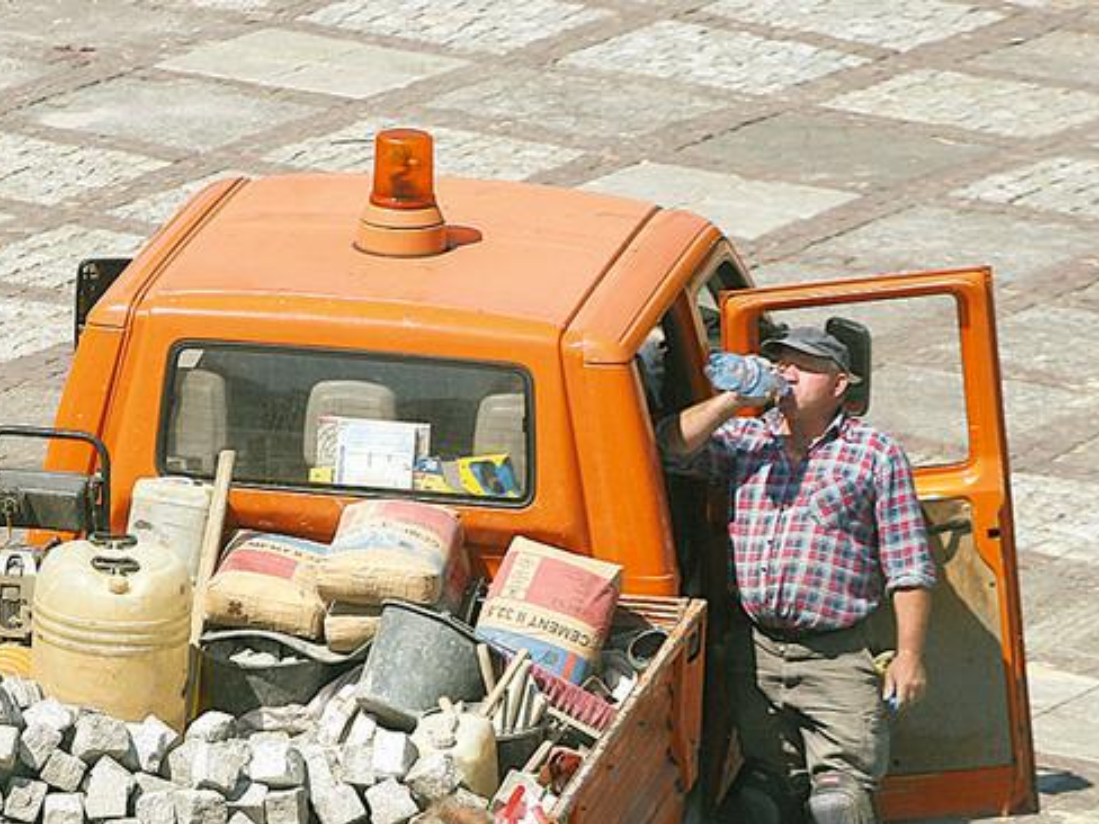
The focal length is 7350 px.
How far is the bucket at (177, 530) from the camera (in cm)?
2417.2
